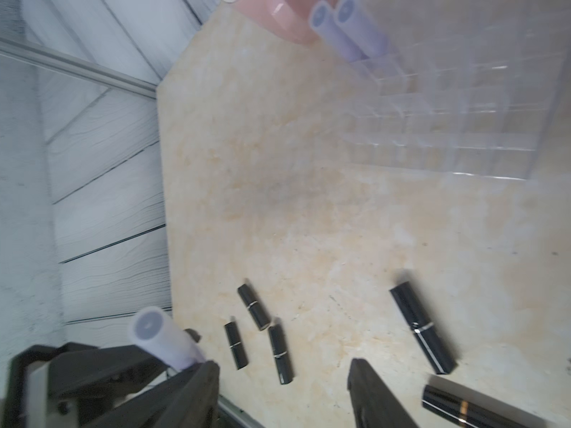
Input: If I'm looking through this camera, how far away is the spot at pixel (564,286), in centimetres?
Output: 16.3 cm
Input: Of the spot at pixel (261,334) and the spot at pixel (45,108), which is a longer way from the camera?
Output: the spot at pixel (45,108)
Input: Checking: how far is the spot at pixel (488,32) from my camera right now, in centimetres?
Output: 19.2 cm
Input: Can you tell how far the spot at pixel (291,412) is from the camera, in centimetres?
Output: 34.2 cm
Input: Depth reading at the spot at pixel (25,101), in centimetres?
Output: 51.6 cm
